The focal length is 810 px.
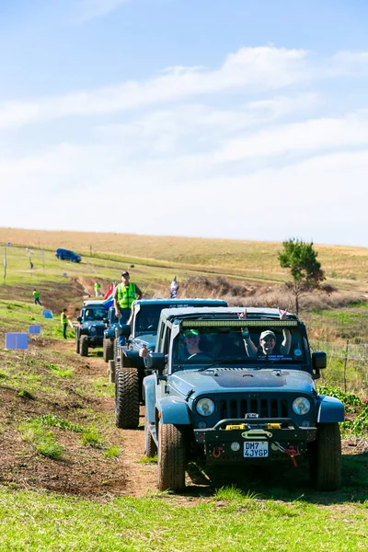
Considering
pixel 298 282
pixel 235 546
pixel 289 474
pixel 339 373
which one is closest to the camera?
pixel 235 546

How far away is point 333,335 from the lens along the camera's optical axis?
86.4 ft

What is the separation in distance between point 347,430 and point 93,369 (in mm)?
10757

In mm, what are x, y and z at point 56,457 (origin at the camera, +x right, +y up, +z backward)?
(-1502, -2142, -9586)

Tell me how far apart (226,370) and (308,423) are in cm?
112

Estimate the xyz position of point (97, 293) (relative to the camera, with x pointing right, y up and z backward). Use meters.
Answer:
(-5.40, -1.11, -50.50)

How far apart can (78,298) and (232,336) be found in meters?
47.4

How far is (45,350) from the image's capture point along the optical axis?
85.0 ft

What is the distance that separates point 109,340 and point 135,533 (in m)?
14.8

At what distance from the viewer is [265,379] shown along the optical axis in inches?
328

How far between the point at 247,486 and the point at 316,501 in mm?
804

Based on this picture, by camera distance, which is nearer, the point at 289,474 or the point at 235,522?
the point at 235,522

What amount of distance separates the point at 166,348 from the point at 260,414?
6.16 ft

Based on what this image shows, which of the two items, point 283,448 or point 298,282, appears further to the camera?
point 298,282

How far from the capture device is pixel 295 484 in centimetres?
862

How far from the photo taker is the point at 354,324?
33.0m

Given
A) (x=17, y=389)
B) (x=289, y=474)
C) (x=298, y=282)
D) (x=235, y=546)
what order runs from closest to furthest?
(x=235, y=546) < (x=289, y=474) < (x=17, y=389) < (x=298, y=282)

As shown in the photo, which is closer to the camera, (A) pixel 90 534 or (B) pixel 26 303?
(A) pixel 90 534

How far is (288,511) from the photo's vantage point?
7.39 meters

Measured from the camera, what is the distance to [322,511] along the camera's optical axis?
7473mm

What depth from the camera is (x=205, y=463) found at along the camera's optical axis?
27.5ft

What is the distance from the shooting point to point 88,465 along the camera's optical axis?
963 centimetres

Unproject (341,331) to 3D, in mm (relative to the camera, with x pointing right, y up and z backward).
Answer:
(5293, -1867, -27281)
